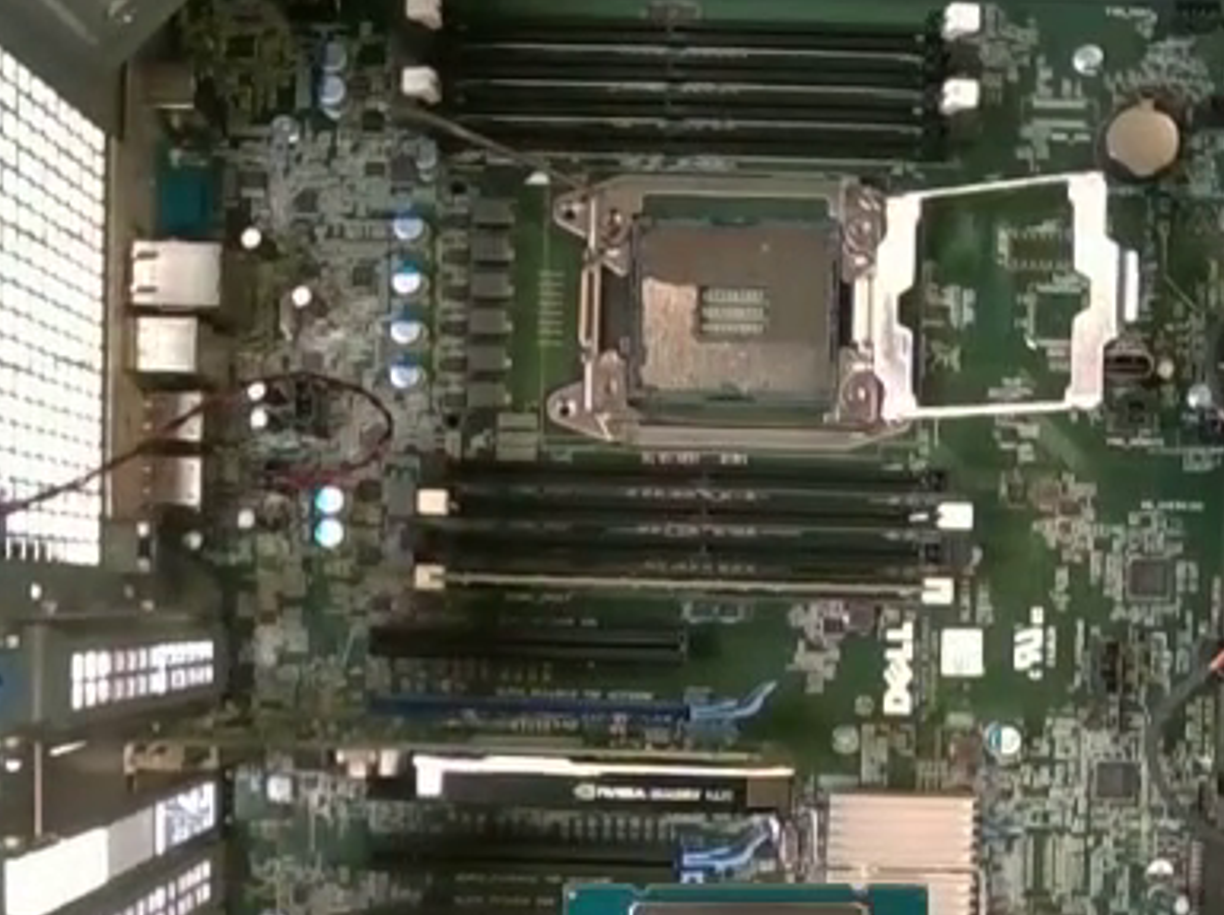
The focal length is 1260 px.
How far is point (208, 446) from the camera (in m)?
0.353
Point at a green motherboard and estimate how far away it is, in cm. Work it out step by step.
Pixel: (720, 478)
Edge pixels: (214, 541), (1222, 541)
Size in the image = 1222 - 214 = 1008 px
Real size ≈ 29.0 cm
Distance = focal length × real size / size in the image = 1260 × 29.0 / 1008 = 36.2 cm
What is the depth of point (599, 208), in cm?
35.6
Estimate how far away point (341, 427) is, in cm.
35.9
